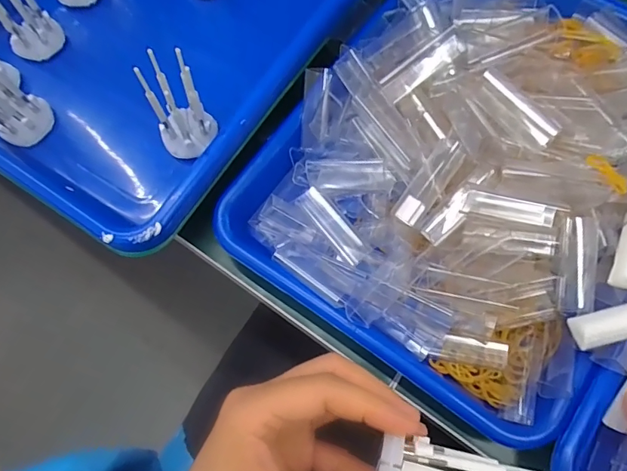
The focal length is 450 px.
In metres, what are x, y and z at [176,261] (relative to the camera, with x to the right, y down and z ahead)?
(-0.361, 0.070, 1.180)

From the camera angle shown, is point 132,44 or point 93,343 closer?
point 132,44

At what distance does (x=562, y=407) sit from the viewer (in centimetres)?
25.5

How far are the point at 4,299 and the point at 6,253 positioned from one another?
0.109 metres

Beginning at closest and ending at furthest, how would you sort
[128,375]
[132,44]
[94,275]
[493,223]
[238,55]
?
[493,223] < [132,44] < [238,55] < [94,275] < [128,375]

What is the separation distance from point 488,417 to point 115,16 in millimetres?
430

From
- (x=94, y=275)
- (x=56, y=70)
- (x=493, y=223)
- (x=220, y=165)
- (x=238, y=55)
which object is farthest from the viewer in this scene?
(x=94, y=275)

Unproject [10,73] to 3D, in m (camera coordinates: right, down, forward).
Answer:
(-0.226, -0.120, 0.338)

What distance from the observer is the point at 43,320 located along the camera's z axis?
1042mm

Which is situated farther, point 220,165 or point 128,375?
point 128,375

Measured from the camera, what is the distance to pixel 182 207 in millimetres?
296

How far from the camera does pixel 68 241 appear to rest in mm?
1041

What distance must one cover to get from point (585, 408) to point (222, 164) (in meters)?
0.269

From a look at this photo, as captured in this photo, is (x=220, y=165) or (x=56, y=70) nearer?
(x=220, y=165)

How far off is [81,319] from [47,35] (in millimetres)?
854

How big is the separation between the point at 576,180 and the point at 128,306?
3.501ft

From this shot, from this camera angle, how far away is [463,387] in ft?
0.912

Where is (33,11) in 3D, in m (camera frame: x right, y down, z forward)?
(-0.208, -0.166, 0.338)

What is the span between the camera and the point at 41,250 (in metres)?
1.049

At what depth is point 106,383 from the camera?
1.113 meters

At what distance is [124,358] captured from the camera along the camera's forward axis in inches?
45.05

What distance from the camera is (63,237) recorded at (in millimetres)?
1037

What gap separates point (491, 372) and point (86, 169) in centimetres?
31.5
